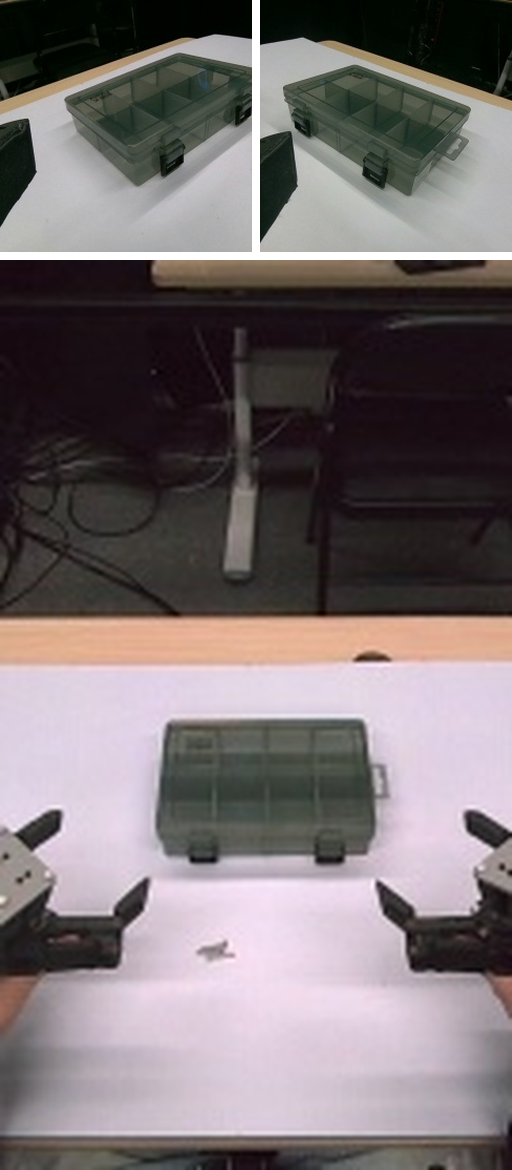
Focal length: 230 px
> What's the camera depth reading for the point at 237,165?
approximately 21.7 cm
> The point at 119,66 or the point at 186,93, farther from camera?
the point at 119,66
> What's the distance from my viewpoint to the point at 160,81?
approximately 34.1 cm
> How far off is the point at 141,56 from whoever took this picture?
approximately 56.7 cm
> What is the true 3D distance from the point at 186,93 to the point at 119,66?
approximately 26.3 cm
